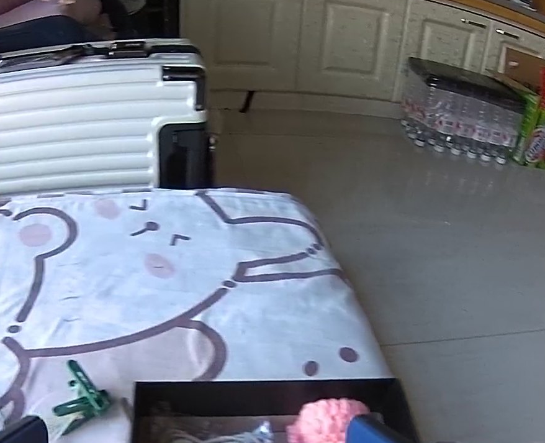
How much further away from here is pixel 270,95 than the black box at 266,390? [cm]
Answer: 110.6 centimetres
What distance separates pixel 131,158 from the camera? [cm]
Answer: 57.6 centimetres
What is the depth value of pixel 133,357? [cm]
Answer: 36.9 centimetres
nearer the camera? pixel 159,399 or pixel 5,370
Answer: Pixel 159,399
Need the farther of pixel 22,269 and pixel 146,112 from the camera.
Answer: Pixel 146,112
